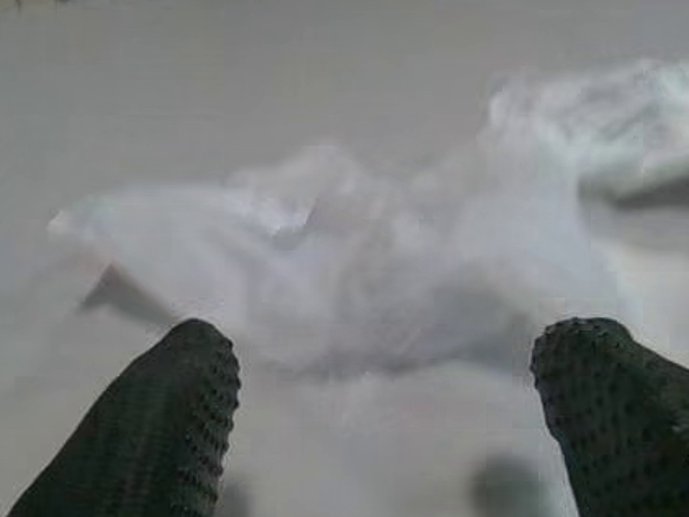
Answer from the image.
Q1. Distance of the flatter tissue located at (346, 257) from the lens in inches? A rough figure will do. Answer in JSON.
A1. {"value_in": 6}

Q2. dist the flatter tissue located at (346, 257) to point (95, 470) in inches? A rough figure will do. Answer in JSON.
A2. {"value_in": 4}

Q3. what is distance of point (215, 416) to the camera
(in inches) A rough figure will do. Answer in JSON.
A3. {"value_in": 4}

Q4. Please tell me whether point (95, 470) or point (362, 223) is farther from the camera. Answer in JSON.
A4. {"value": "point (362, 223)"}

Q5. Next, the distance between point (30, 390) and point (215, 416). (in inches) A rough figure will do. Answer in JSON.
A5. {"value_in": 4}

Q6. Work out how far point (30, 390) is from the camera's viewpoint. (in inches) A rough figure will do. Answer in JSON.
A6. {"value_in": 6}

